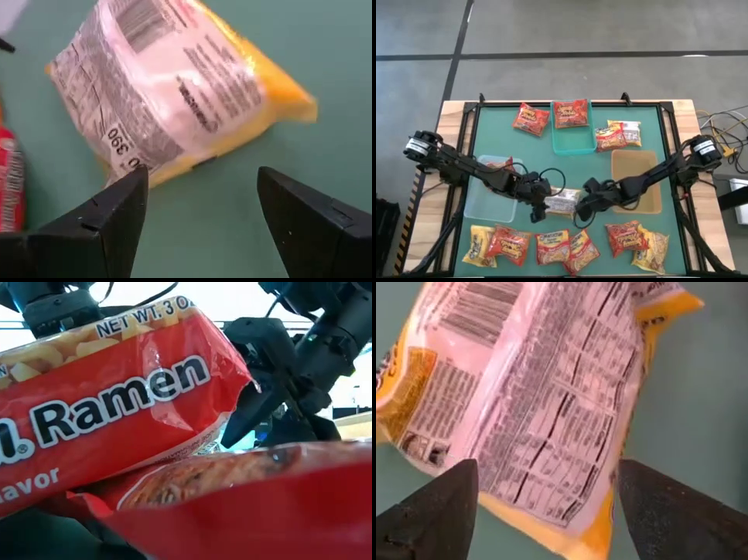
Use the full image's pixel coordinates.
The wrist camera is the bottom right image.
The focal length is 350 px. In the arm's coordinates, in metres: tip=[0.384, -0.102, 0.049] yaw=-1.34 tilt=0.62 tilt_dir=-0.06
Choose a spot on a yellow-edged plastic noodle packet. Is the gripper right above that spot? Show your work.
Yellow-edged plastic noodle packet: pixel (515, 387)
Going straight down, the gripper lands at: (532, 479)
Offset right in the image ≈ -0.009 m
Offset up in the image ≈ 0.032 m
Image right, in the arm's axes = (cos(yaw), sin(yaw)) = (cos(-1.34), sin(-1.34)) = (0.229, -0.973)
Image up, in the arm's axes = (-sin(yaw), cos(yaw)) = (0.973, 0.229)
Move = offset right · image right + offset up · image up = -0.009 · (0.229, -0.973) + 0.032 · (0.973, 0.229) = (0.029, 0.016) m
New position = tip + move = (0.384, -0.102) + (0.029, 0.016) = (0.413, -0.086) m
Length of the move = √(0.029² + 0.016²) = 0.033 m
Lined up (within 0.02 m)? 0.033 ≥ 0.02, so no
